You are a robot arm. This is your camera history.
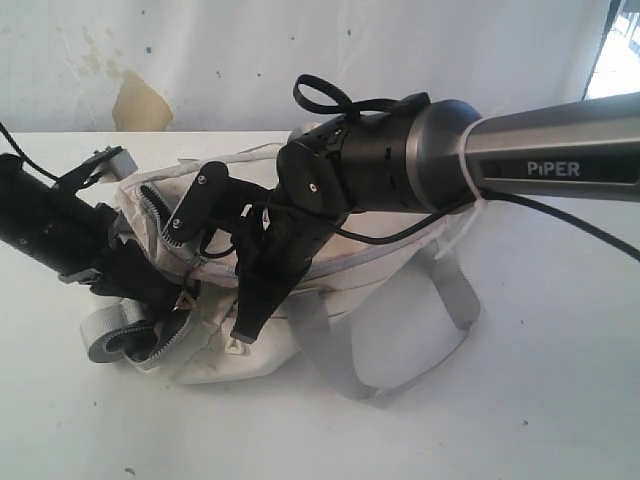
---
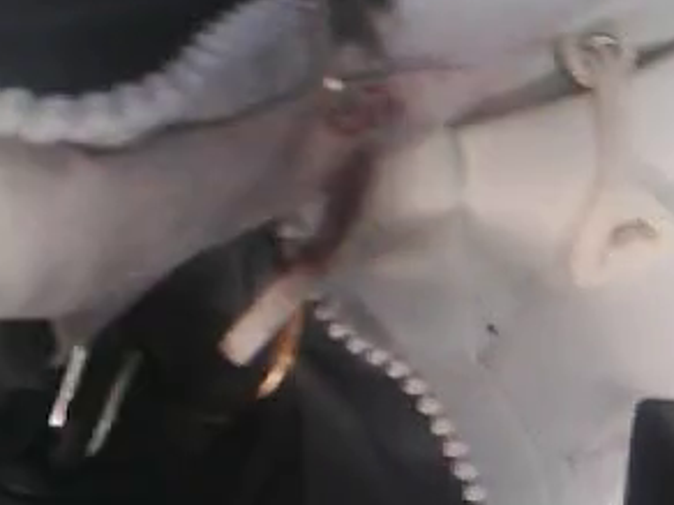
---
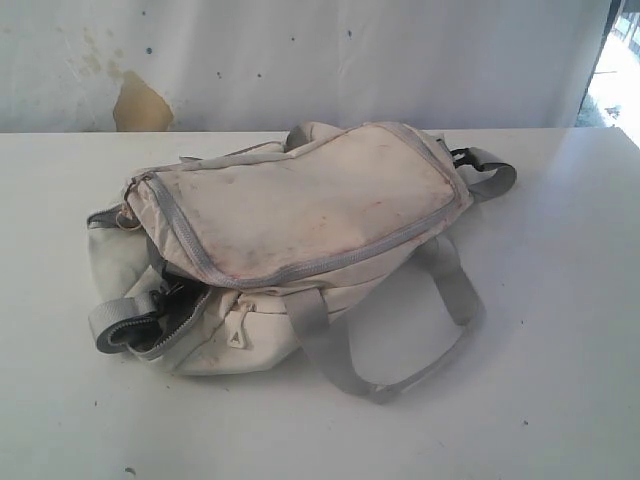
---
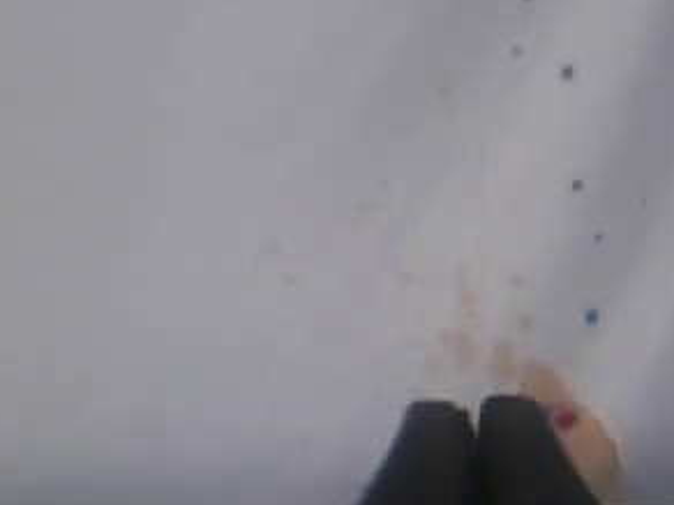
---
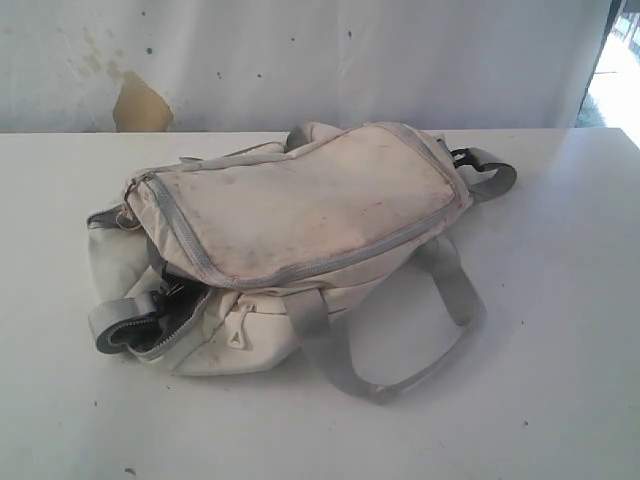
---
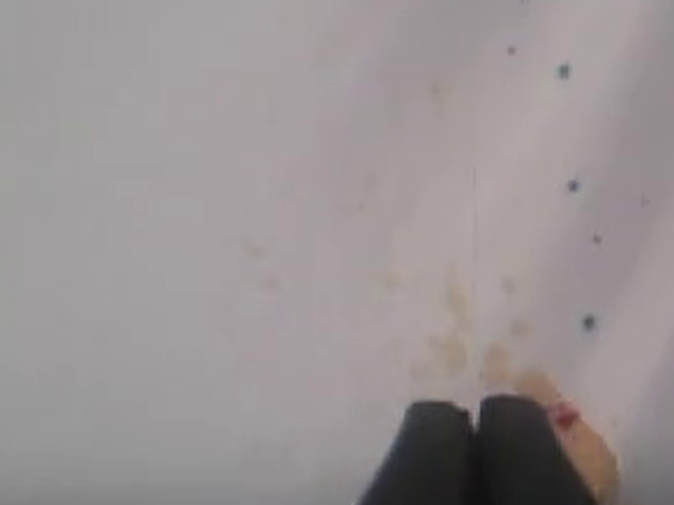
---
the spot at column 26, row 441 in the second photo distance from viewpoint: 155 mm
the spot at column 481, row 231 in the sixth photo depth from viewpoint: 806 mm
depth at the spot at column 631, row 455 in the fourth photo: 892 mm
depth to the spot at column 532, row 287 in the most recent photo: 811 mm
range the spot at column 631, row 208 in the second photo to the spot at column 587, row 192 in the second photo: 10 mm
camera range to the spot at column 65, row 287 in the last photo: 856 mm
